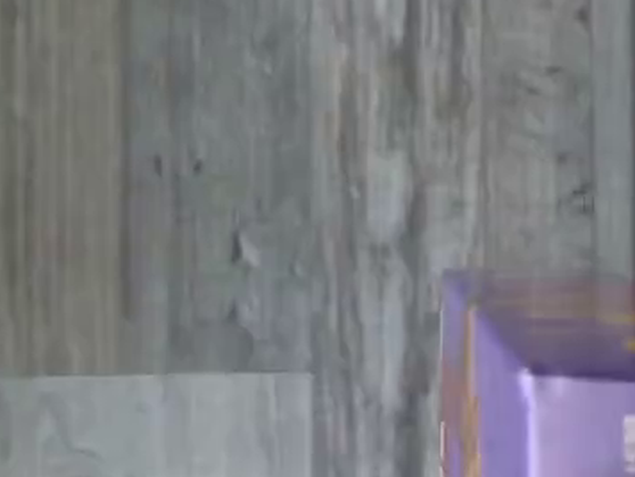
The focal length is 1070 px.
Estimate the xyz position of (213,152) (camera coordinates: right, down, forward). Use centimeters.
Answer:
(-4.5, -3.7, 46.7)

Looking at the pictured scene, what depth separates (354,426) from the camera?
0.465 m

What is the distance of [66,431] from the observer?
0.472 metres

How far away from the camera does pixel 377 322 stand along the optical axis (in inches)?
18.25

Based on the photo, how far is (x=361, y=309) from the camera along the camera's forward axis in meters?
0.464

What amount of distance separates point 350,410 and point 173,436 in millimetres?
76

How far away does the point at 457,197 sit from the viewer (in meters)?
0.461

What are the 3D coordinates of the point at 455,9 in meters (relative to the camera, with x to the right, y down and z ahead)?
(0.060, -0.099, 0.460)

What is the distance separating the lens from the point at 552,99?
45.8cm

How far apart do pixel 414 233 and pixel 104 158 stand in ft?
0.449

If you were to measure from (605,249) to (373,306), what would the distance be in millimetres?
103

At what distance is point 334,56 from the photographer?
1.519 ft

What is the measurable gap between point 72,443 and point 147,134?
5.28 inches

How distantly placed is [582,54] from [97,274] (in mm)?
229

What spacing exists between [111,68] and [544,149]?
190mm

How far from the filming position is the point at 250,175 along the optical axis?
46.6 cm

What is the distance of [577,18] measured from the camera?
45.7 centimetres

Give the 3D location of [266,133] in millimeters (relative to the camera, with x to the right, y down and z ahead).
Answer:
(-22, -45, 465)
